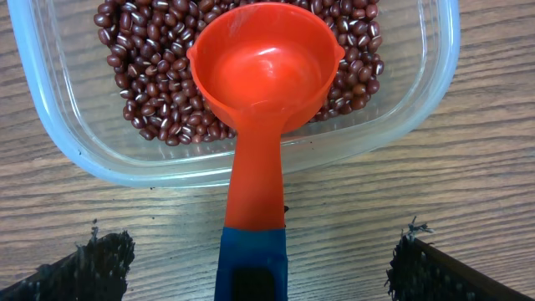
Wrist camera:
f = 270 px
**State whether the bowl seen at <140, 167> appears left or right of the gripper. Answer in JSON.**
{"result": "left"}

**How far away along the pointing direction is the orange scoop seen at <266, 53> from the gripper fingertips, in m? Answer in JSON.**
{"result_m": 0.063}

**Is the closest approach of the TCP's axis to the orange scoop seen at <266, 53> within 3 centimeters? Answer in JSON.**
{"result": false}

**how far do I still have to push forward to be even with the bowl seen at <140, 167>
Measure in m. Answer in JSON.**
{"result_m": 0.019}

